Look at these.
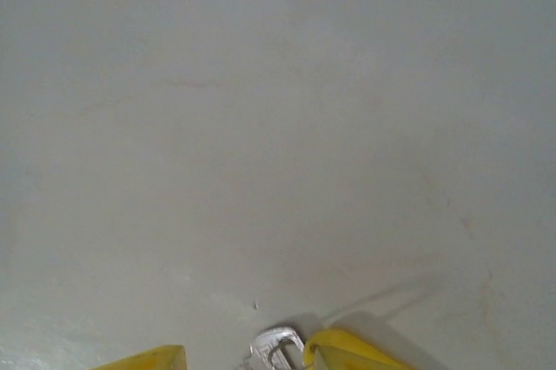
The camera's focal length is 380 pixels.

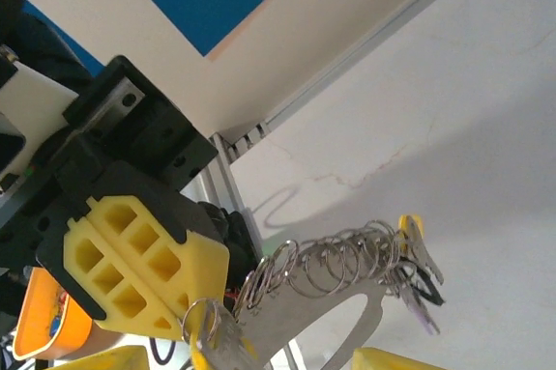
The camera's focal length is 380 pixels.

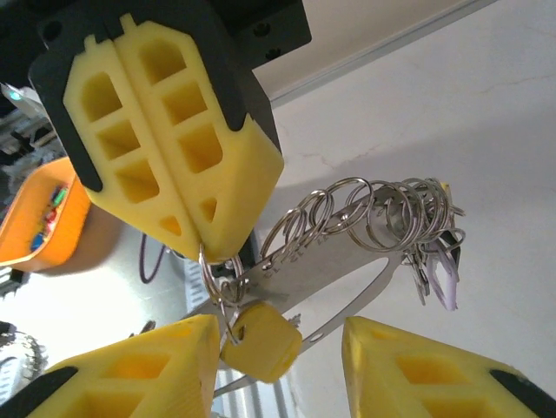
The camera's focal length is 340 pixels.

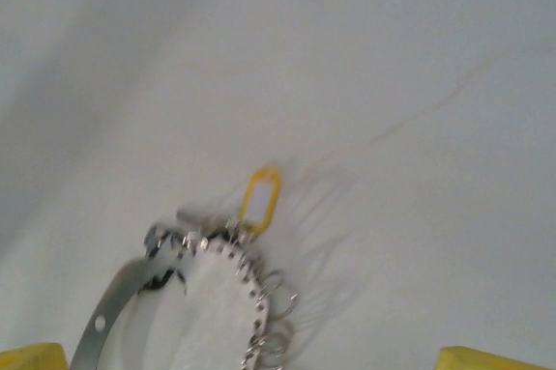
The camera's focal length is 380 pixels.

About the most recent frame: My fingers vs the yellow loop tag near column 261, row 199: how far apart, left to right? 9 mm to the right
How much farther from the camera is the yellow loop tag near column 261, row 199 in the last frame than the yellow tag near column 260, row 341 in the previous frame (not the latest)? 159 mm
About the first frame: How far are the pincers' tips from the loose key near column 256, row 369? 52 mm
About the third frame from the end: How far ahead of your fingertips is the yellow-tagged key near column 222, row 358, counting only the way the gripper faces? 34 mm
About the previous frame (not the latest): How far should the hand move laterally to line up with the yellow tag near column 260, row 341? 6 mm to the left
